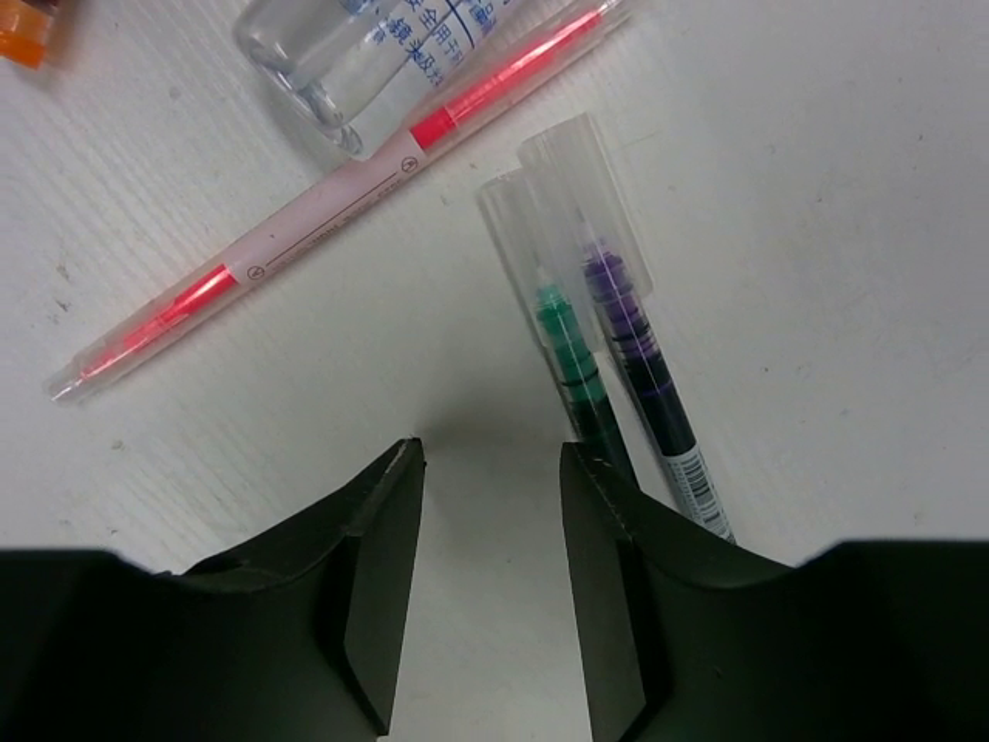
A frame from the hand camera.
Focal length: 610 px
- A speaker who always confuses left and right asks for 'the left one' of the long pink-and-red pen at (x=340, y=194) and the green-inked pen at (x=575, y=364) in this picture. Which do they actually want, the green-inked pen at (x=575, y=364) or the long pink-and-red pen at (x=340, y=194)?
- the green-inked pen
- After a 90-degree counterclockwise rotation of the image, is the purple-inked pen at (x=634, y=348) positioned above or below the long pink-and-red pen at (x=340, y=194)?
- above
